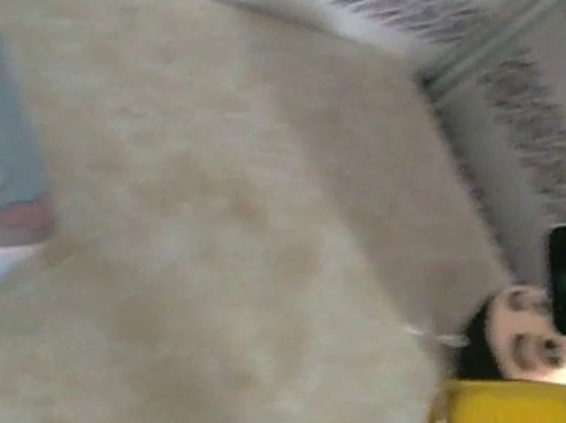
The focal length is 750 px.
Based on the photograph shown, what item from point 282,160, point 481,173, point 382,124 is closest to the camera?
point 282,160

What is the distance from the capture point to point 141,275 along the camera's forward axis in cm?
47.0

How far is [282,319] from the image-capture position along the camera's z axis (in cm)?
53.0

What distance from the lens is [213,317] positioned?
19.30 inches

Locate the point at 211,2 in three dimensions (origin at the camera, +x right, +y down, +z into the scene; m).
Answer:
(-0.065, -0.190, 0.667)

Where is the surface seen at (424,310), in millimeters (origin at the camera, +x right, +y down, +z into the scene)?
(121, 83, 646)

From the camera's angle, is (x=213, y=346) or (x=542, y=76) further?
(x=542, y=76)

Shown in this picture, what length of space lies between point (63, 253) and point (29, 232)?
99 millimetres

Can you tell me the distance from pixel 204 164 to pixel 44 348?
196 millimetres

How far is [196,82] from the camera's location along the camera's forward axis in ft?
1.956

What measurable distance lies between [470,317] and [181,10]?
37.5cm

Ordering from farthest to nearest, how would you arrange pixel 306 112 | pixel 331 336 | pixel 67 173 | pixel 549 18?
pixel 549 18 > pixel 306 112 > pixel 331 336 > pixel 67 173

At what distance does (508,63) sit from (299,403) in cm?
53.6

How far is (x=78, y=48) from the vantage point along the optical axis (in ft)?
1.736

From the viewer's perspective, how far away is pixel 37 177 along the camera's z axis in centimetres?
36.0

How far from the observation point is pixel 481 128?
891 millimetres

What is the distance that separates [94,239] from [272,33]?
32.9 centimetres

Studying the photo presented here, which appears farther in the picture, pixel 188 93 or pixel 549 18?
pixel 549 18

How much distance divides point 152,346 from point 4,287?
9.2cm

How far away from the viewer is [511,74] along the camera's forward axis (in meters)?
0.862

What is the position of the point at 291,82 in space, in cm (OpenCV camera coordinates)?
(0.8, -12.0, 68.6)

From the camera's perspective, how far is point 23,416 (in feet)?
1.254
